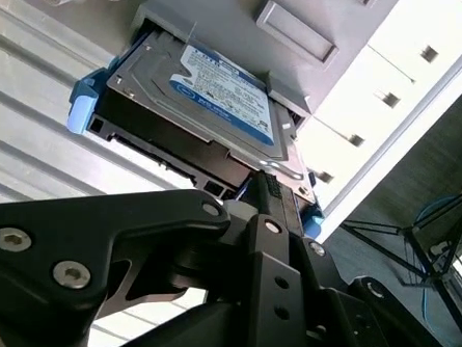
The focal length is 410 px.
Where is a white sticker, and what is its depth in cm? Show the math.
Pixel: (217, 85)
Edge pixels: (182, 63), (269, 116)
Apparent span = sqrt((269 - 182)^2 + (116 - 63)^2) = 102 px
True span: about 5.6 cm
Depth = focal length * true span / apparent span = 410 * 5.6 / 102 = 22.5 cm
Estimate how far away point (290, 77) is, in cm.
29.7
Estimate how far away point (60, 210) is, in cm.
8.6
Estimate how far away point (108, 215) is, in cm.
9.1
